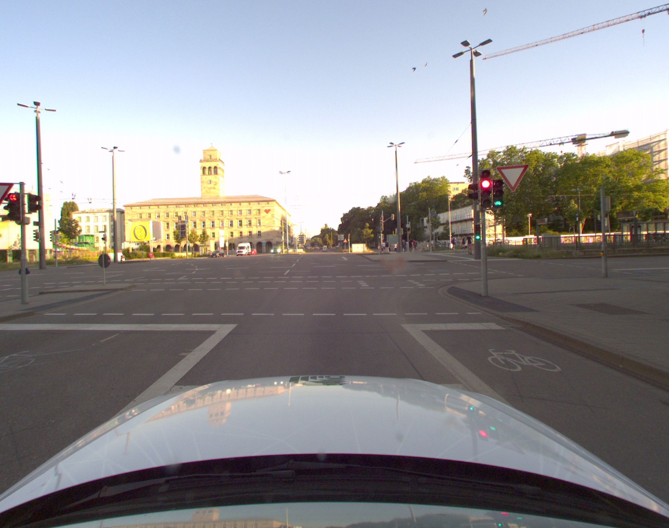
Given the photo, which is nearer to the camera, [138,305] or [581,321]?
[581,321]

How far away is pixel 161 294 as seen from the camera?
11015 millimetres

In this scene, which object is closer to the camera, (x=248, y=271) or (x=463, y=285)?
(x=463, y=285)

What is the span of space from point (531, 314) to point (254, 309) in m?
6.08

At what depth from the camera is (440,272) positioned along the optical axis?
1703cm

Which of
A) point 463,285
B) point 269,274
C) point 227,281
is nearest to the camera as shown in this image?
point 463,285

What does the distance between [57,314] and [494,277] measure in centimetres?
1512

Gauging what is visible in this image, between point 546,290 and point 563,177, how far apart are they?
76914 mm

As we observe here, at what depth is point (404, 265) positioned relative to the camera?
21.8 meters

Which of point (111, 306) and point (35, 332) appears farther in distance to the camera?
point (111, 306)

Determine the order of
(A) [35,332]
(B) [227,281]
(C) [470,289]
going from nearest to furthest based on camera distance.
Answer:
(A) [35,332], (C) [470,289], (B) [227,281]

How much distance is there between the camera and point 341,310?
8.28 m

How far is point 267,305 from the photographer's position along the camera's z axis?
8793 millimetres

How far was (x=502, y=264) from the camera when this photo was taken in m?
20.7

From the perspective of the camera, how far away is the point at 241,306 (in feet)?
28.6

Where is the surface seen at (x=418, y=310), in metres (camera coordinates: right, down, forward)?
(1.95, 1.07, 8.30)

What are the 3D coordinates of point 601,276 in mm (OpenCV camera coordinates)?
(10501, 461, 14348)

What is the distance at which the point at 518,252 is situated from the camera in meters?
26.6

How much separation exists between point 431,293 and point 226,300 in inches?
244

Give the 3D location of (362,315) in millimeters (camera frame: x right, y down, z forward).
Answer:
(579, 1116, 7668)

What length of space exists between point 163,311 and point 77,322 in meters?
1.75

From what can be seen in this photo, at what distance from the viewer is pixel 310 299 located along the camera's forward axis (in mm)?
9760

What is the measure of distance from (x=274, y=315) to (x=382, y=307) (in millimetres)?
2724
